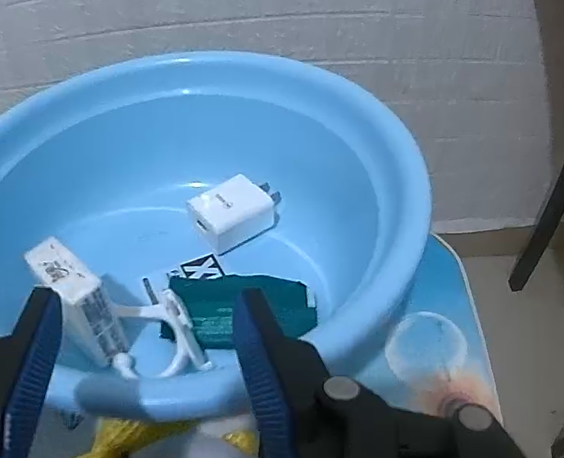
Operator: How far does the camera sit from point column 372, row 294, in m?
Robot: 0.161 meters
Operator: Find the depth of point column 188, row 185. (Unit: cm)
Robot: 32.9 centimeters
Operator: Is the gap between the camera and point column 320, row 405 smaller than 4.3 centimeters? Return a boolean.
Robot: False
